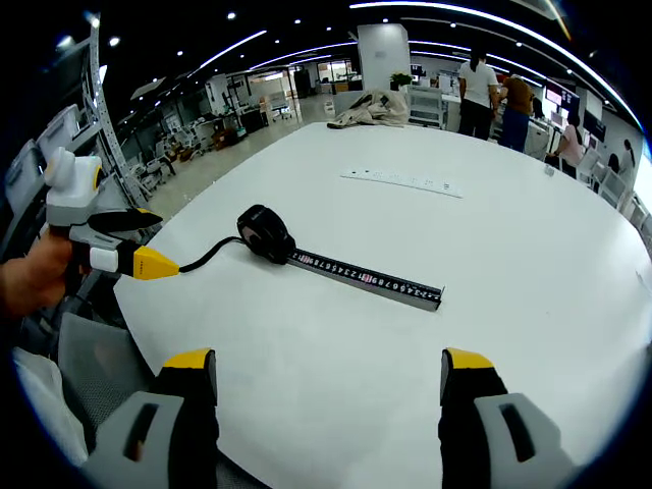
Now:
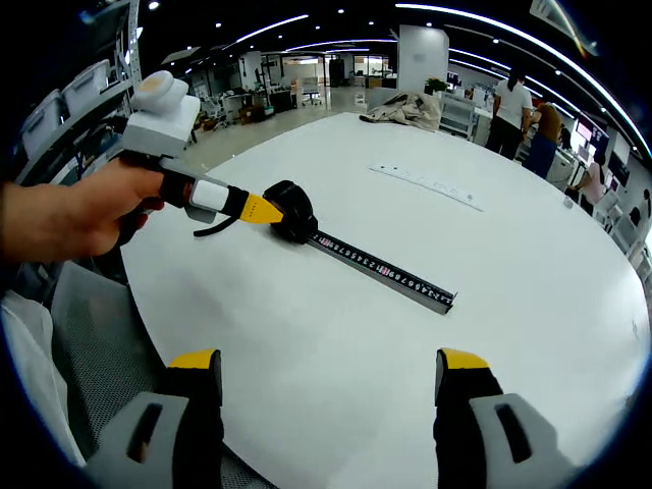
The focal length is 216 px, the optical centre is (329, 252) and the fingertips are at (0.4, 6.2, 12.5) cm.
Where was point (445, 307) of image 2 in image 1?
[433, 303]
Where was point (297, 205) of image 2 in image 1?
[270, 227]
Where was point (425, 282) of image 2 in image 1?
[410, 282]
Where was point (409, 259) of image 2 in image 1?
[388, 262]
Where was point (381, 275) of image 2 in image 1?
[364, 283]
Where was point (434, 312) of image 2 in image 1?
[423, 310]
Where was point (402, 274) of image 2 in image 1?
[386, 278]
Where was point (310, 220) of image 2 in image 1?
[286, 240]
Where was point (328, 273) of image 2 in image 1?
[313, 288]
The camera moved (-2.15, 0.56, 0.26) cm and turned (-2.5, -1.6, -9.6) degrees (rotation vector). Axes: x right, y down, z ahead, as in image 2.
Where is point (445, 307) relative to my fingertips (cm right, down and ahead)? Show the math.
In image 1: (433, 303)
Lens distortion: too large to triangulate
Estimated depth ≈ 24.1 cm
Right of the camera ≈ 14.7 cm
Down from the camera ≈ 7.0 cm
From the fingertips = (right, down, depth) - fingertips = (14.7, 7.0, 24.1) - (0.4, 6.2, 12.5) = (14.3, 0.8, 11.6) cm
Between the fingers? no
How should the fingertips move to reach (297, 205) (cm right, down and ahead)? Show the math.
In image 1: (270, 227)
Lens distortion: too large to triangulate
Estimated depth ≈ 30.5 cm
Right of the camera ≈ -4.6 cm
Down from the camera ≈ -6.8 cm
From the fingertips = (right, down, depth) - fingertips = (-4.6, -6.8, 30.5) - (0.4, 6.2, 12.5) = (-5.0, -13.0, 18.0) cm
Between the fingers? no
